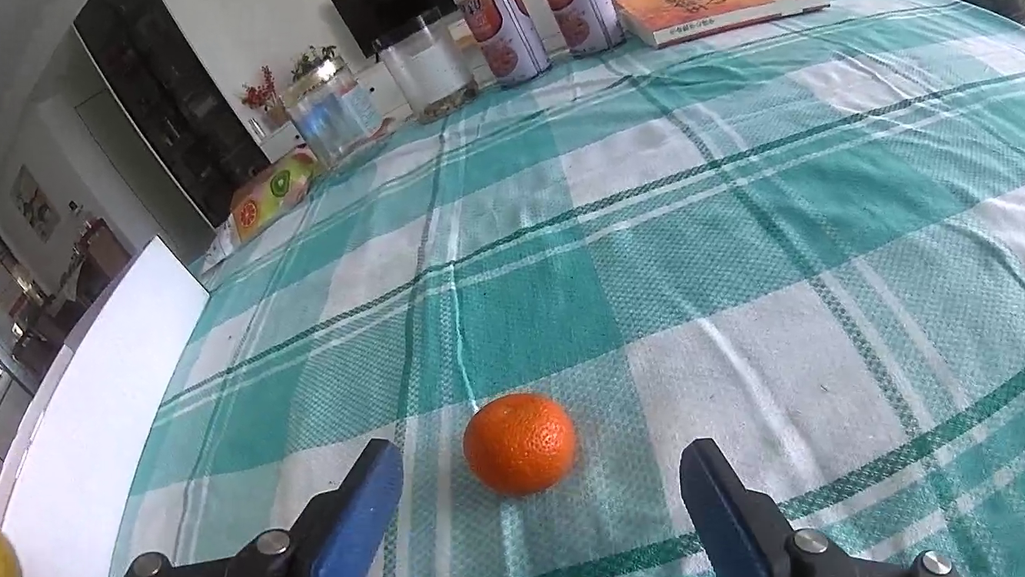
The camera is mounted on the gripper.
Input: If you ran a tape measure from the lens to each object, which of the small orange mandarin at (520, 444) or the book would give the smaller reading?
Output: the small orange mandarin
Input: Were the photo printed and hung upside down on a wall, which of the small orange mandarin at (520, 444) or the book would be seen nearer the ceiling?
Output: the small orange mandarin
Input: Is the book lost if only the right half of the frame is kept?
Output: no
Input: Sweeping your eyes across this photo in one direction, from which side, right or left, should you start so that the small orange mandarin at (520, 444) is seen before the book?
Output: left
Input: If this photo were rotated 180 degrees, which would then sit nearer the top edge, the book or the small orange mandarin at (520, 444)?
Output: the small orange mandarin
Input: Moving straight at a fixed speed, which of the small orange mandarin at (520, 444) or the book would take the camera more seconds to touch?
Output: the book
